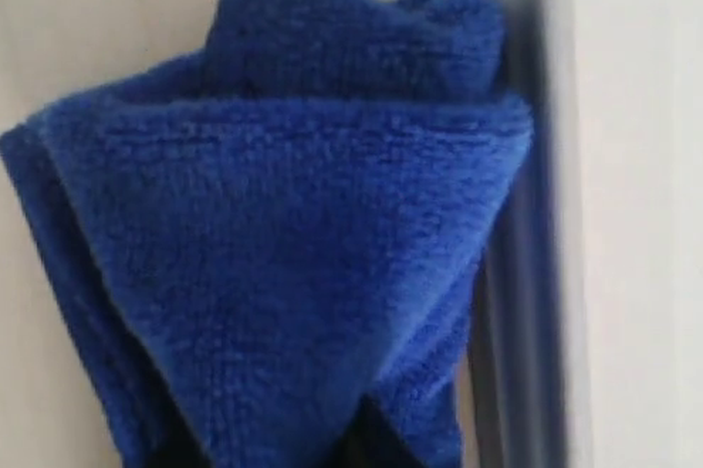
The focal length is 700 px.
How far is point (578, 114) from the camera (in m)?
0.132
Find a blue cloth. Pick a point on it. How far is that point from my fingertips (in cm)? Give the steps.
Where the fingertips would meet: pixel (278, 434), depth ≈ 12.0 cm
Blue cloth: pixel (286, 250), depth ≈ 9.2 cm
Forward = object depth − fingertip depth = 9.2 − 12.0 = -2.8 cm
Right of the fingertips ≈ 0.1 cm
Down from the fingertips ≈ -3.2 cm
Total distance = √(forward² + right² + down²) = √((-2.8)² + 0.1² + (-3.2)²) = 4.3 cm
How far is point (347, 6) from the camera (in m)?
0.095
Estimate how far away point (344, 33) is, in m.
0.095
